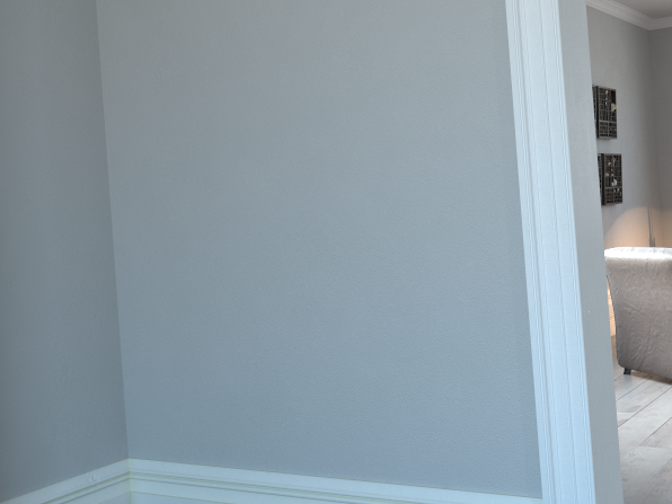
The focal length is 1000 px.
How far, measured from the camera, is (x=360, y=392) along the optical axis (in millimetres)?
2982

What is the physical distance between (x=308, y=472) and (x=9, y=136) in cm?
140

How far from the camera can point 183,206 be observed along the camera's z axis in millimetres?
3300

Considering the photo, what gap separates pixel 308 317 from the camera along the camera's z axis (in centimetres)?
306

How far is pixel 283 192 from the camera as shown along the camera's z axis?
121 inches

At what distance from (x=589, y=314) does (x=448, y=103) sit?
2.25 feet

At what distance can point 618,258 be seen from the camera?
6060 mm

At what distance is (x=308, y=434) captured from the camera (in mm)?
3095

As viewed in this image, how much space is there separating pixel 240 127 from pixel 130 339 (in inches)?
34.2

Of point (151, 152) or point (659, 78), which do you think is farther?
point (659, 78)

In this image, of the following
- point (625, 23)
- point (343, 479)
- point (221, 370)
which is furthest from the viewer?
point (625, 23)

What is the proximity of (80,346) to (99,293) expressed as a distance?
194 mm

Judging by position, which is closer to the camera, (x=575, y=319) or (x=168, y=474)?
(x=575, y=319)

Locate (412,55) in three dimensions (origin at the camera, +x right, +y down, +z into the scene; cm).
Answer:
(22, -55, 280)

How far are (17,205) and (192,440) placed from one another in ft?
3.13

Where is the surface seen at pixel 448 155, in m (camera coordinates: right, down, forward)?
(0.31, -0.27, 2.77)

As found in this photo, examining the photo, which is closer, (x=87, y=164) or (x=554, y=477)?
(x=554, y=477)

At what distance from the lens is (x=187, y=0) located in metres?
3.23

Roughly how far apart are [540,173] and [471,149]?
8.5 inches

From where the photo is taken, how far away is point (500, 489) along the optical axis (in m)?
2.76

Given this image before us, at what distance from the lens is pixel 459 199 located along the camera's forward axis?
2758 millimetres

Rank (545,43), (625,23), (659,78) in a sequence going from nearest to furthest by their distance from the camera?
(545,43), (625,23), (659,78)

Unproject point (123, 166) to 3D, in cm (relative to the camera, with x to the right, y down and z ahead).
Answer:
(-73, -30, 343)
